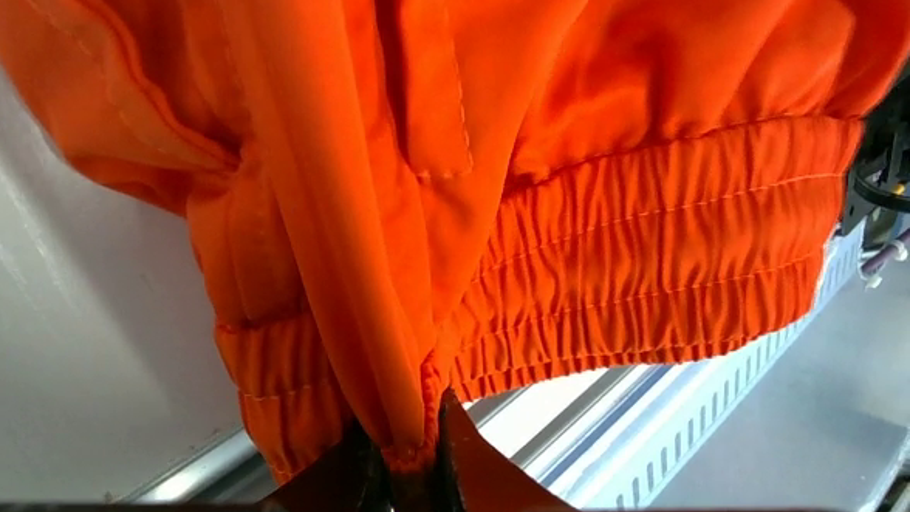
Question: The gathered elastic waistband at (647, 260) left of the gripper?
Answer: No

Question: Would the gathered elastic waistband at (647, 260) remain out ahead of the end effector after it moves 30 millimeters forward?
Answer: No

